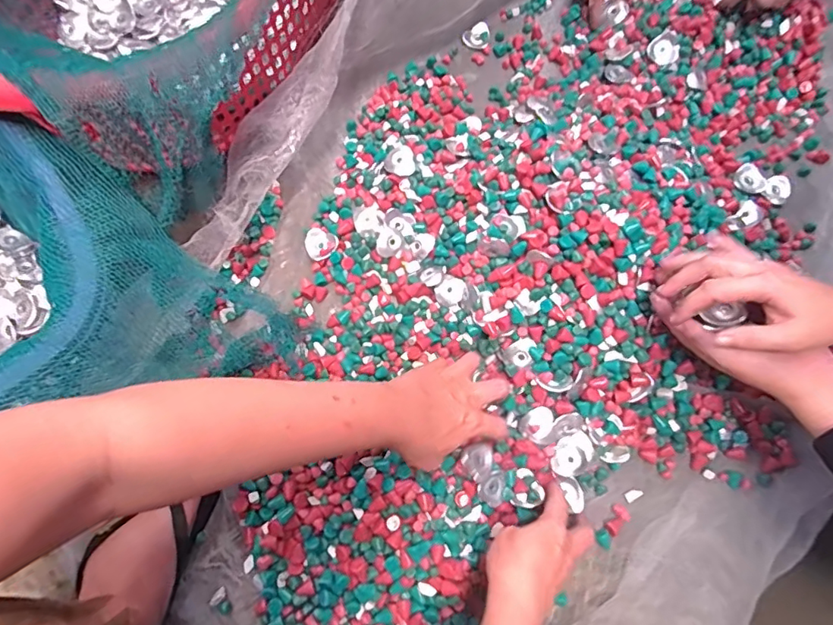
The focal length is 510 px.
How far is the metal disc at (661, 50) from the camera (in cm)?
62.4
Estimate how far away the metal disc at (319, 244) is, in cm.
57.5
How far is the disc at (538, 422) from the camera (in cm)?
51.1
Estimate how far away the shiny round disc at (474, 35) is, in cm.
66.1
